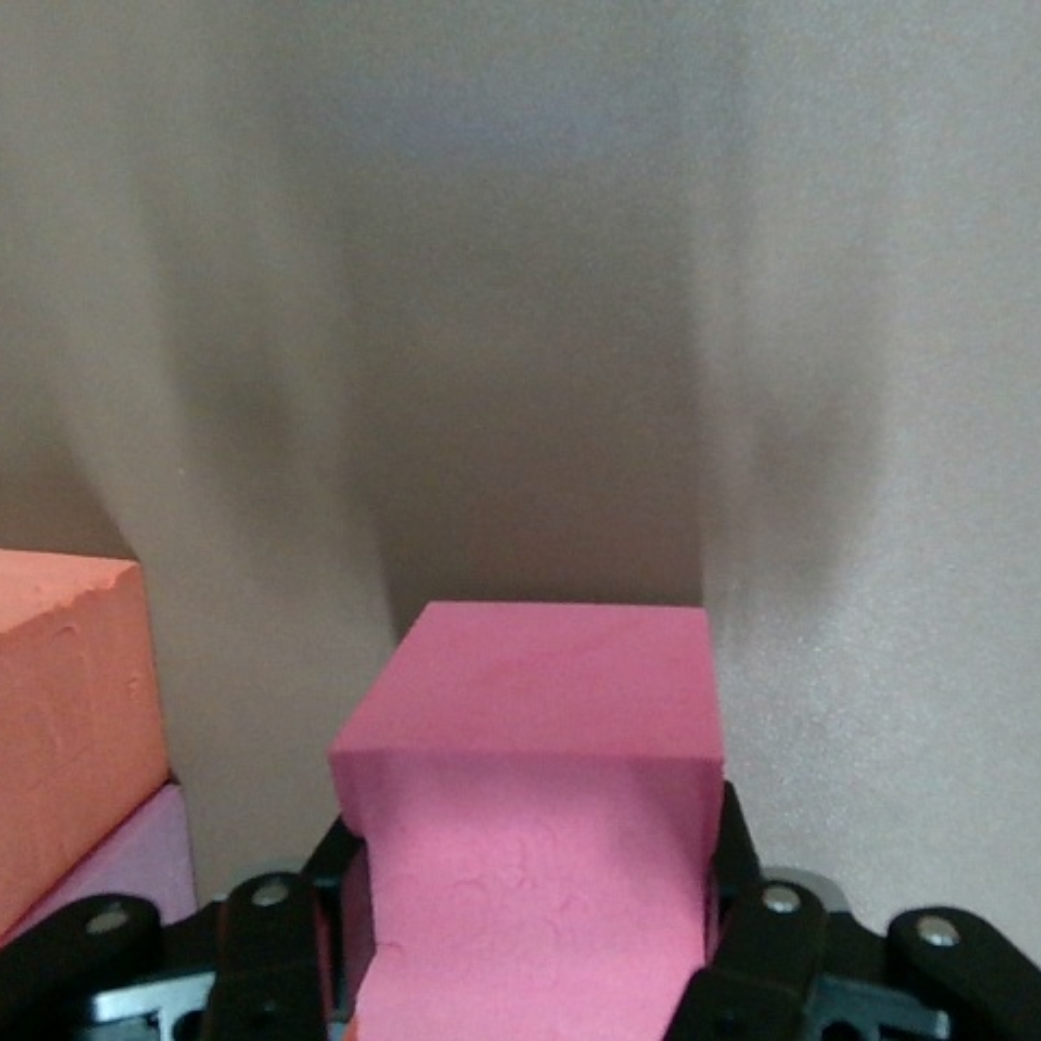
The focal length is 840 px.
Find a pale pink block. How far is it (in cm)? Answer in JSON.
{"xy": [144, 857], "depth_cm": 20.1}
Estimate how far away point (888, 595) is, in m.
0.176
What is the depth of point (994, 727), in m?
0.181
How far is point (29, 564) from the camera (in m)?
0.191
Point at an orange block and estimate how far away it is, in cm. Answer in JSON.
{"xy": [33, 742], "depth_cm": 16.6}
